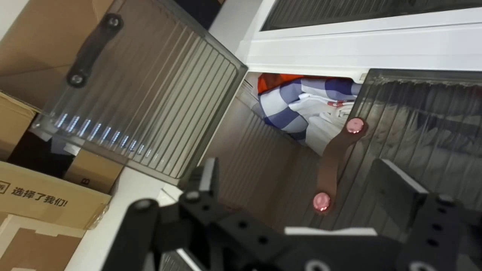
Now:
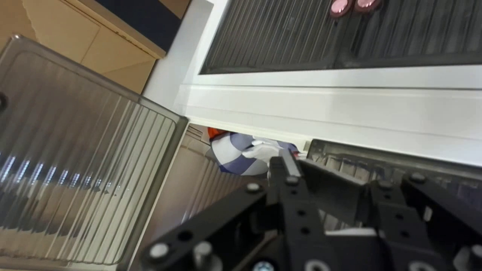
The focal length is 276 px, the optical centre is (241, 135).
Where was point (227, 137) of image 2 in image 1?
[277, 90]
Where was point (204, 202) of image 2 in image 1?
[245, 151]
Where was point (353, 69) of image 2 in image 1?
[408, 14]
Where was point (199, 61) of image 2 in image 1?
[261, 20]
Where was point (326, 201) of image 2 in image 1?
on the gripper
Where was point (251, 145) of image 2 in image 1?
[298, 98]
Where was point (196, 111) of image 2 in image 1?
[257, 60]
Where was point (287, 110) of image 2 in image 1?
[346, 51]
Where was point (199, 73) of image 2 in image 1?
[260, 30]
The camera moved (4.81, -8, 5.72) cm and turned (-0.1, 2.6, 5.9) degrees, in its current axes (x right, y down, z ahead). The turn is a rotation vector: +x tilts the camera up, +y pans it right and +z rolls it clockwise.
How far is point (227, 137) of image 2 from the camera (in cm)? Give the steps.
In image 1: (277, 90)
Lens distortion: small
With the camera's turn undone = (277, 90) rotated by (0.1, -2.6, -5.9) degrees = (260, 87)
Parallax in y = 87 - 137 = -50 px
Pixels from centre = 87 - 135 = -48 px
Depth = (focal length * move down - pixels from centre * move ahead) / parallax = (276 * (-8) - (-48) * 5.72) / (-50) = (-2208 - (-274.56)) / (-50) = -1933.44 / (-50) = 38.7 cm
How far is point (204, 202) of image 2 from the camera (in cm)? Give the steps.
In image 1: (245, 151)
Lens distortion: small
With the camera's turn undone = (245, 151) rotated by (0.1, -2.6, -5.9) degrees = (234, 151)
Parallax in y = 151 - 202 = -51 px
Pixels from centre = 151 - 135 = 16 px
Depth = (focal length * move down - pixels from centre * move ahead) / parallax = (276 * (-8) - 16 * 5.72) / (-51) = (-2208 - 91.52) / (-51) = -2299.52 / (-51) = 45.1 cm
